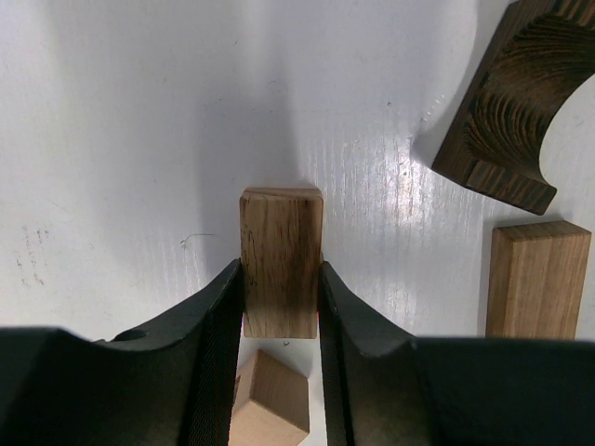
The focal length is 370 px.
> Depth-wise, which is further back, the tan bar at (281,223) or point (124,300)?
It would be point (124,300).
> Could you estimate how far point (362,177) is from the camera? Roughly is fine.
Depth: 0.14 metres.
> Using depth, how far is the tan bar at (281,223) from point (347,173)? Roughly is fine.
Roughly 0.03 metres in a straight line.
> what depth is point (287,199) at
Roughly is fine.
The camera is 0.13 metres from point (287,199).
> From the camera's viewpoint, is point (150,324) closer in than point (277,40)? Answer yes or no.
Yes.
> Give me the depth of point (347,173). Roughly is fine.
Around 0.14 metres.
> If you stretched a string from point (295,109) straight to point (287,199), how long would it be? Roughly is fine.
I get 0.03 metres.
